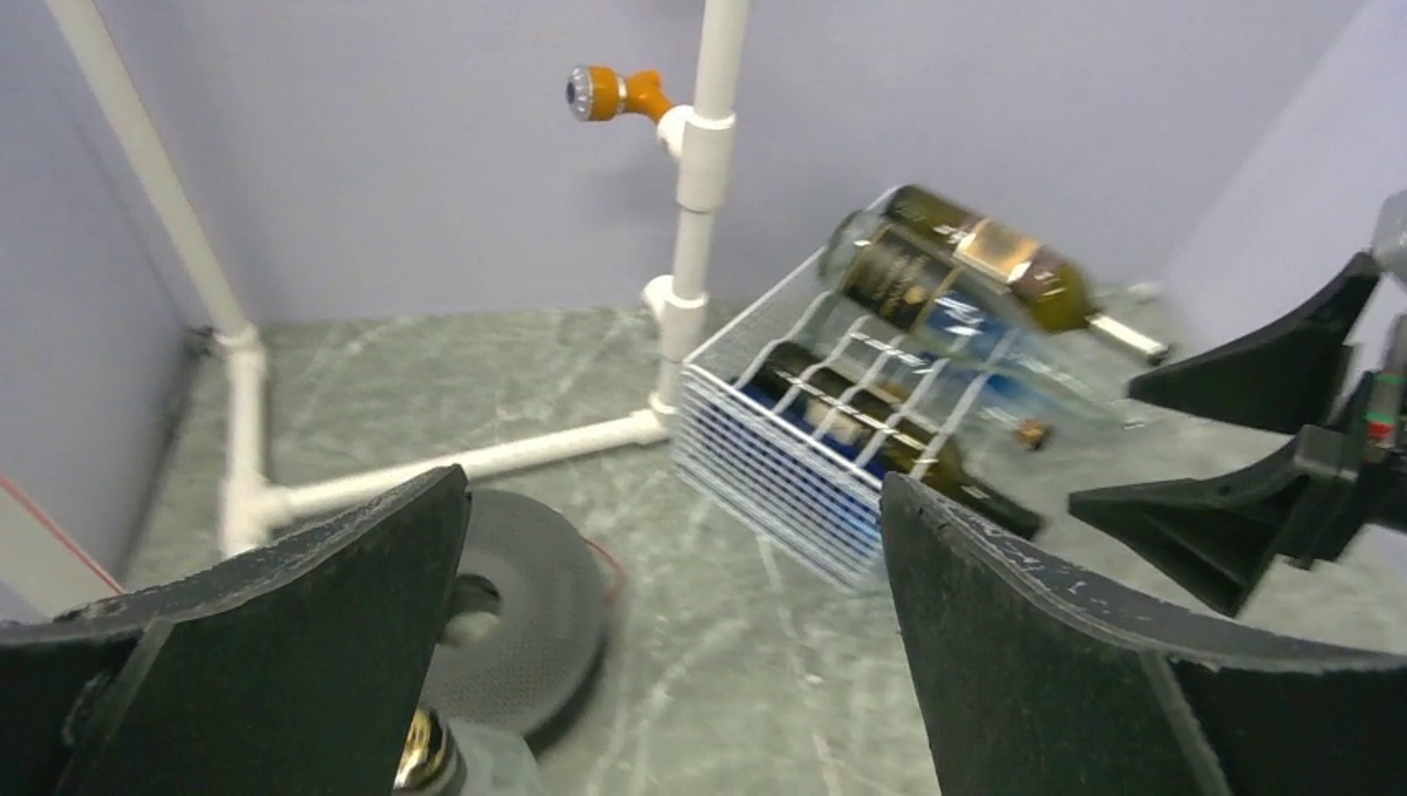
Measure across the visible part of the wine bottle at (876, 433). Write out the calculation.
Physical size: about 28.1 cm
Edges: (762, 365), (1037, 529)
Size in the image = sqrt((1037 - 762)^2 + (529 - 365)^2) = 320 px
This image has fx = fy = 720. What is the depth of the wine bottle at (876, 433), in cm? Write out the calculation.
Distance from the camera = focal length * physical size / size in the image = 720 * 28.1 / 320 = 63.2 cm
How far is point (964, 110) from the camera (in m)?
0.73
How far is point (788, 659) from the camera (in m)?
0.57
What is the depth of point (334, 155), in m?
0.64
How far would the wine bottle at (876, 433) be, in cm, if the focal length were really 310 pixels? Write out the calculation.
Distance from the camera = focal length * physical size / size in the image = 310 * 28.1 / 320 = 27.2 cm
